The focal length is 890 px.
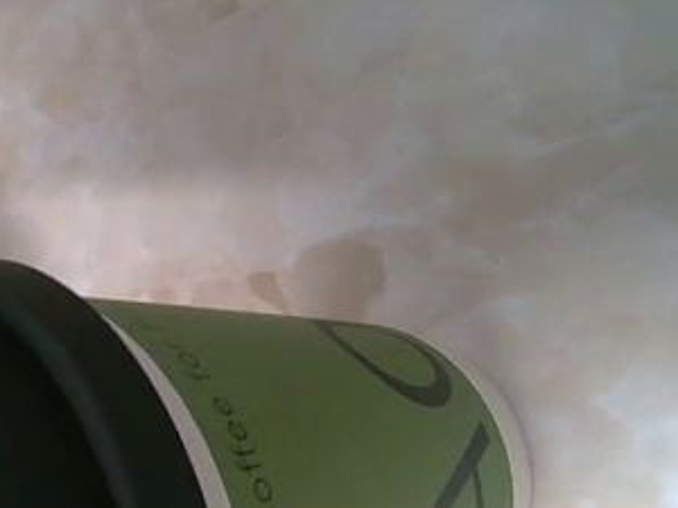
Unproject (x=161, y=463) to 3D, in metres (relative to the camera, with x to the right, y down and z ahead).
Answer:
(-0.019, 0.022, 0.092)

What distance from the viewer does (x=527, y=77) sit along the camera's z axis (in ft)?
0.594

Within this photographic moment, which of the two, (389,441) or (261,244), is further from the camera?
(261,244)

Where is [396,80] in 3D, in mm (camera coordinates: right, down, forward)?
(11, -36, 198)

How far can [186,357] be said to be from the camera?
0.113 m

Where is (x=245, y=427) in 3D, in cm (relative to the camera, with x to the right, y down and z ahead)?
(-1.2, 2.2, 11.0)

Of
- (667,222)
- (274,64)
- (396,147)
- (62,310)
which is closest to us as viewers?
(62,310)

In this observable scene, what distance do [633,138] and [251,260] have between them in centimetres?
9.3

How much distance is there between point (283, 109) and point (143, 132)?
0.049 meters

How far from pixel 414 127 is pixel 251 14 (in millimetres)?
56

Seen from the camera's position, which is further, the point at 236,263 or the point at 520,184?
the point at 236,263

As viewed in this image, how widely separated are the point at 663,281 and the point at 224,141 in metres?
0.111

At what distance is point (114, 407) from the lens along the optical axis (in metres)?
0.093

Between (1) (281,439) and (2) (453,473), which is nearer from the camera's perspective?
(1) (281,439)

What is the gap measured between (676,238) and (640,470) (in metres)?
0.042

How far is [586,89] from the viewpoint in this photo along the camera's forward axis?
0.175 meters

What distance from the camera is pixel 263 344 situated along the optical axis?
131mm

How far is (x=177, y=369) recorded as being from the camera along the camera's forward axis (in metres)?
0.109

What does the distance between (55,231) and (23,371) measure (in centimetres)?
17.9

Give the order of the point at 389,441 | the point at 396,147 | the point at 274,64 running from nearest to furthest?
the point at 389,441 → the point at 396,147 → the point at 274,64

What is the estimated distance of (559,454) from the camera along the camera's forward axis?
175 mm

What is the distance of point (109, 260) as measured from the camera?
0.832ft

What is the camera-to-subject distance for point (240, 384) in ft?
0.380
